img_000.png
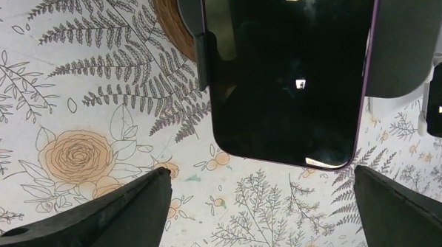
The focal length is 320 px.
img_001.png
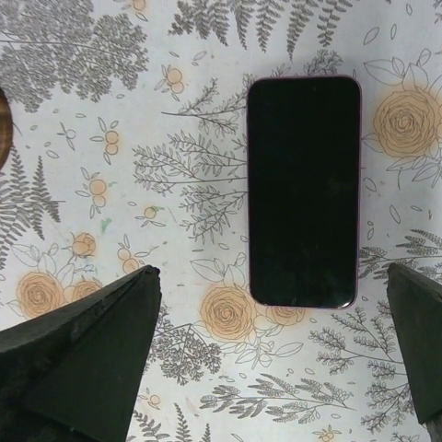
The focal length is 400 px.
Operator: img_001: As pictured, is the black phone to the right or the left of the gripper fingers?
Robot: right
